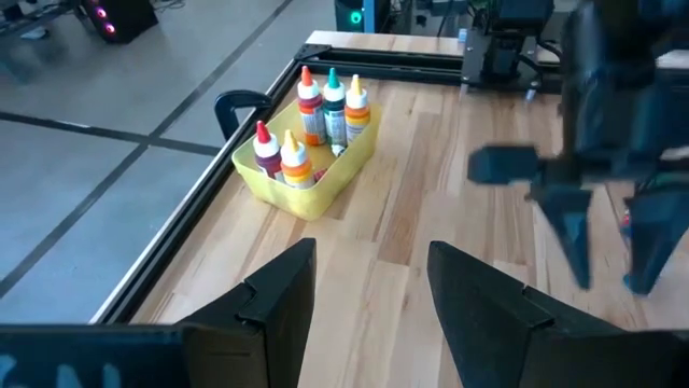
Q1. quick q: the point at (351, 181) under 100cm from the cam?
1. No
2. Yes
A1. 2

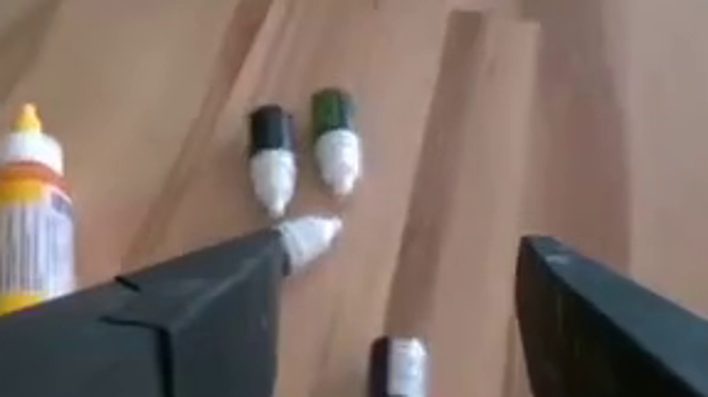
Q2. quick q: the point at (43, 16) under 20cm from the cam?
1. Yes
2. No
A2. 2

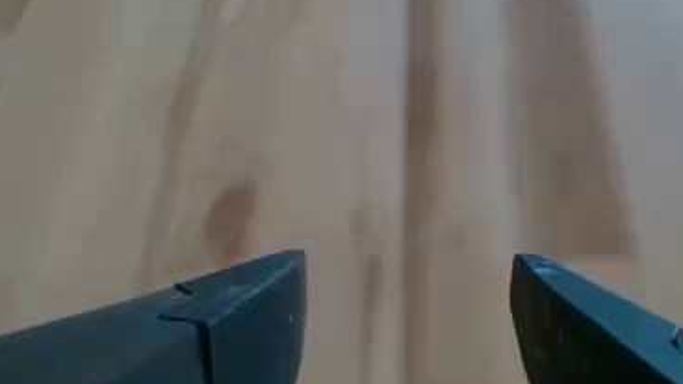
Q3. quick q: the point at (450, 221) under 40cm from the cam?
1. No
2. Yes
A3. 2

